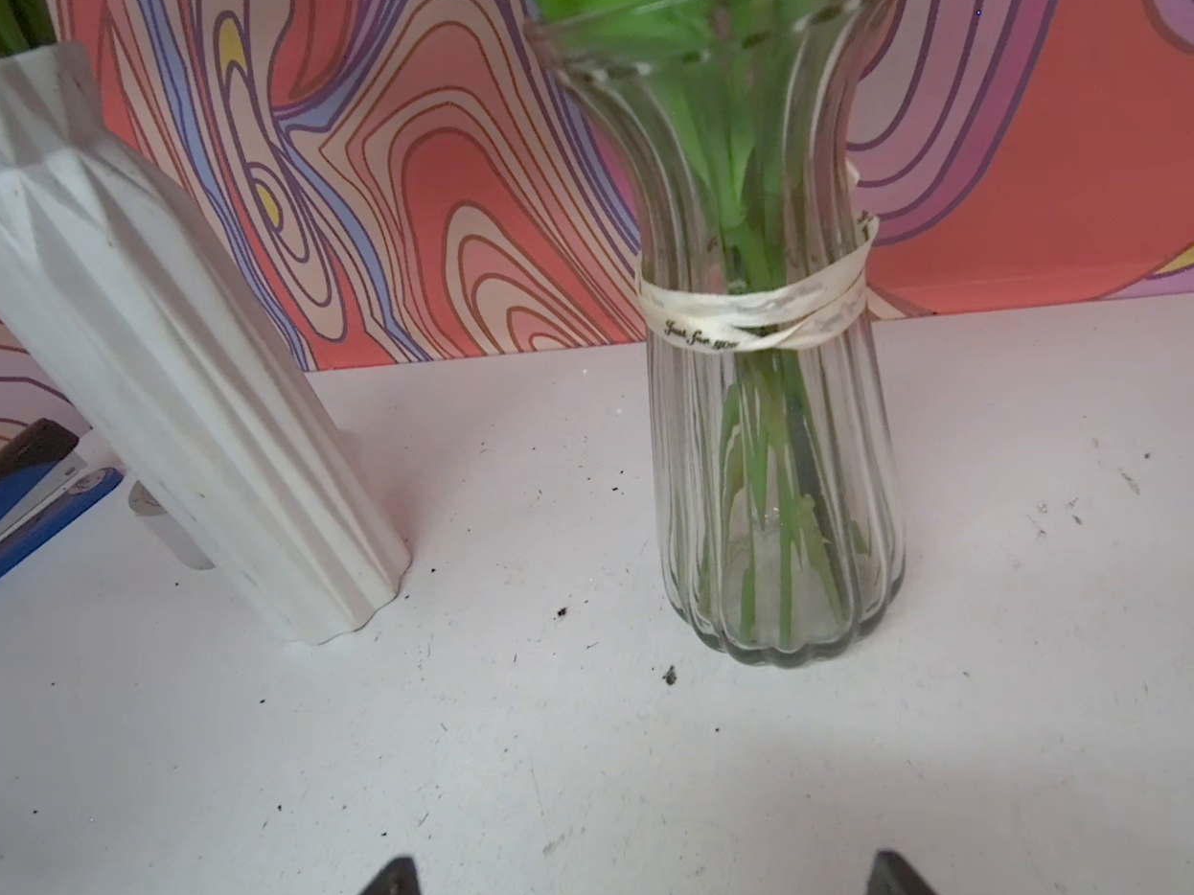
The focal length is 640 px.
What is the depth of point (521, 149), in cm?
47.7
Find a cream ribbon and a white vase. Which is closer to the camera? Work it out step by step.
Cream ribbon: pixel (811, 309), depth ≈ 18.4 cm
White vase: pixel (96, 261), depth ≈ 22.0 cm
Comparison: 18.4 < 22.0
Answer: cream ribbon
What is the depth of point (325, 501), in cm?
30.7
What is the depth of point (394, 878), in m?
0.09
